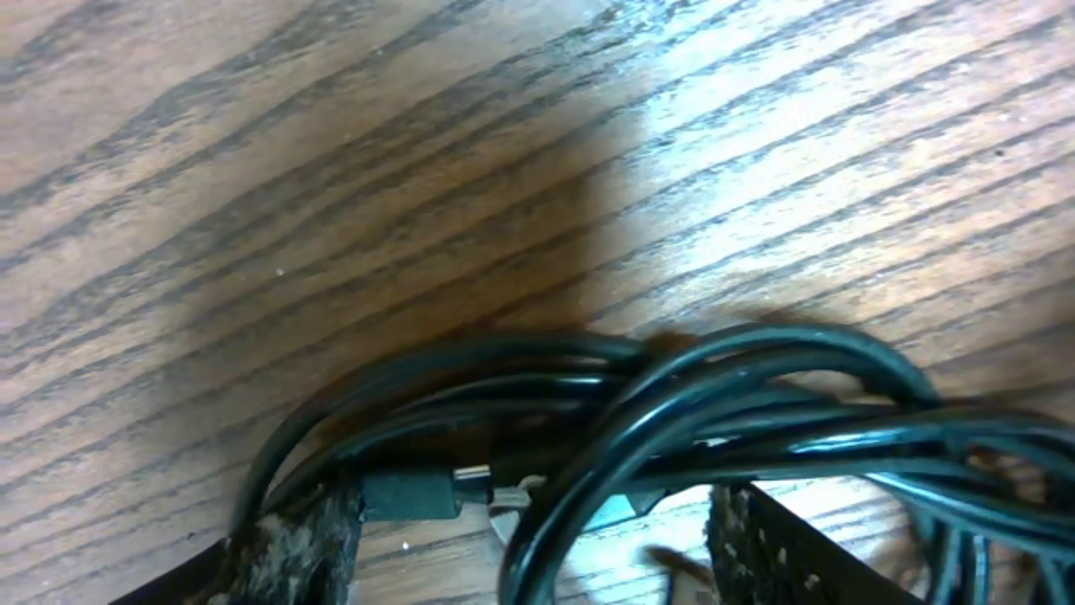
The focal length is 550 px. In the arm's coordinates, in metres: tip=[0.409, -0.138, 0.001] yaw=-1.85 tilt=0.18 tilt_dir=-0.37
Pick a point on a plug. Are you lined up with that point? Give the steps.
Plug: pixel (440, 493)
Spot straight below the gripper: (533, 495)
Offset right in the image ≈ -0.017 m
Offset up in the image ≈ -0.002 m
Image right, in the arm's axes = (cos(yaw), sin(yaw)) = (cos(-1.85), sin(-1.85)) = (-0.276, -0.961)
Image up, in the arm's axes = (-sin(yaw), cos(yaw)) = (0.961, -0.276)
Move = offset right * image right + offset up * image up = -0.017 * (-0.276, -0.961) + (-0.002) * (0.961, -0.276) = (0.003, 0.017) m
Goal = tip + move = (0.409, -0.138) + (0.003, 0.017) = (0.412, -0.121) m
Length of the move = sqrt(0.003^2 + 0.017^2) = 0.017 m
Lined up (within 0.02 m)? 0.017 < 0.02, so yes
